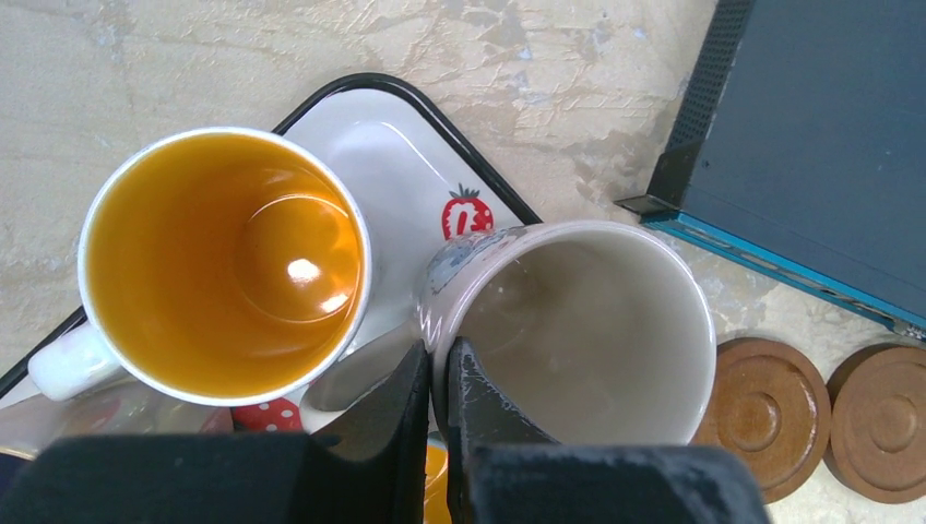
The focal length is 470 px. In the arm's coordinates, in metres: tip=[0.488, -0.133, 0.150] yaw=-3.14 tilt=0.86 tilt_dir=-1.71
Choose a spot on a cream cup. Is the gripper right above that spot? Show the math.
Cream cup: at (579, 328)
Going straight down, the gripper lands at: (421, 312)
Error right in the image ~ 0.060 m
Error up in the image ~ 0.000 m
Image right, in the arm's axes = (cos(yaw), sin(yaw)) = (cos(-3.14), sin(-3.14)) = (-1.000, -0.002)
Image up, in the arm's axes = (-sin(yaw), cos(yaw)) = (0.002, -1.000)
Move = error right * image right + error up * image up = 0.060 * (-1.000, -0.002) + 0.000 * (0.002, -1.000) = (-0.060, 0.000) m
New position = tip + move = (0.488, -0.133) + (-0.060, 0.000) = (0.428, -0.133) m
Distance to move = sqrt((-0.060)**2 + 0.000**2) = 0.060 m
Lined up (within 0.02 m)? 0.060 >= 0.02, so no
